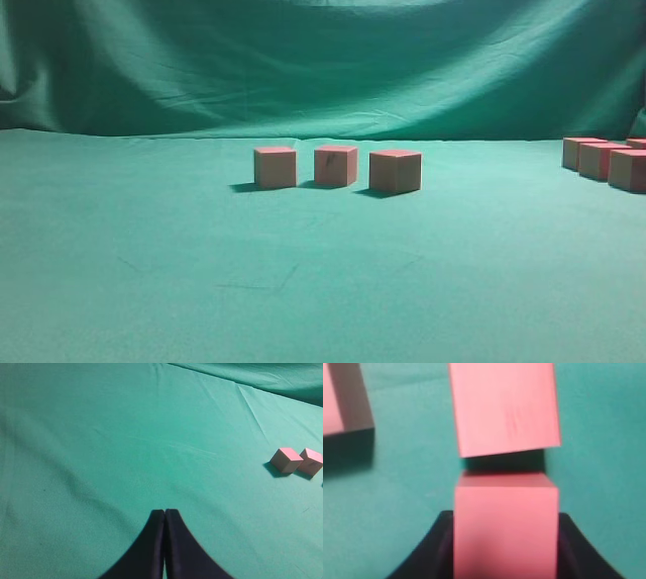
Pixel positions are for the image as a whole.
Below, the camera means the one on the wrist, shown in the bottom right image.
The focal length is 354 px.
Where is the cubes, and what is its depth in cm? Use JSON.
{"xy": [505, 530], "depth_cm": 10.0}
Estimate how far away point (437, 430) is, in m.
0.128
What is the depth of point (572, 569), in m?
0.085
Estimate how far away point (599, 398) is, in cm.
13.3
